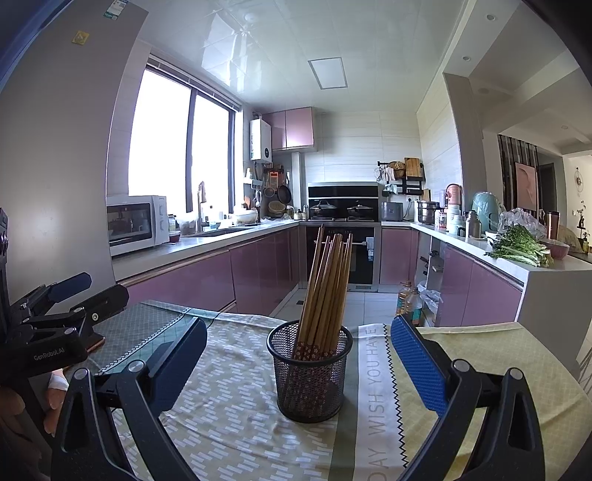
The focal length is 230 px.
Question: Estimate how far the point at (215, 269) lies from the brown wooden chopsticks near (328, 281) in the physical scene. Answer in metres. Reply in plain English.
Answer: The direct distance between the brown wooden chopsticks near (328, 281) and the point at (215, 269) works out to 0.97 meters.

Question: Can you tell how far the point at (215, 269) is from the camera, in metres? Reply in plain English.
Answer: The point at (215, 269) is at a depth of 1.12 meters.

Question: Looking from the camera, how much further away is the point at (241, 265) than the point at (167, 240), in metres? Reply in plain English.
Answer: The additional distance from the camera to the point at (241, 265), beyond the point at (167, 240), is 0.37 meters.

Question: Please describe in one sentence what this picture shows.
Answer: A black mesh holder filled with brown wooden sticks resembling chopsticks stands on a cloth-covered table between two gripper jaws, with a kitchen of purple cabinets in the background.

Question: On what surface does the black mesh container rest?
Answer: A table covered with a patterned cloth

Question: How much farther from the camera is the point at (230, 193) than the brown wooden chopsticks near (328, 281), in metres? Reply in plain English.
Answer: The front-to-back separation from the brown wooden chopsticks near (328, 281) back to the point at (230, 193) is 2.17 meters.

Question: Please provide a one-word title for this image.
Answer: Kitchen

